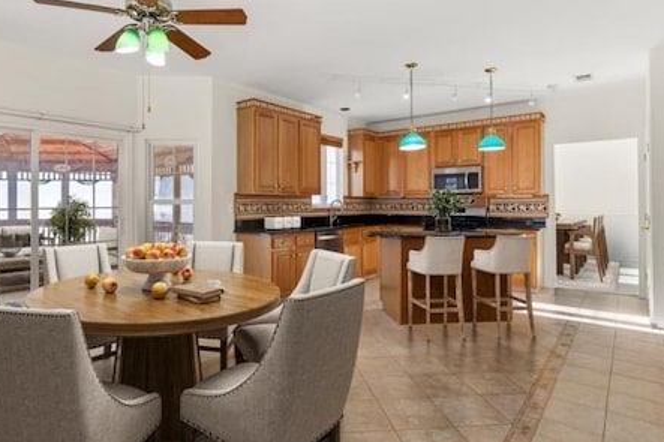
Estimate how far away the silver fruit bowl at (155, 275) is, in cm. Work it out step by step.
Edges: (122, 262), (189, 262)
True span ≈ 35.1 cm
Apparent span = 189 - 122 = 67 px
Focal length ≈ 440 px
Distance = focal length · true span / apparent span = 440 · 35.1 / 67 = 230.5 cm
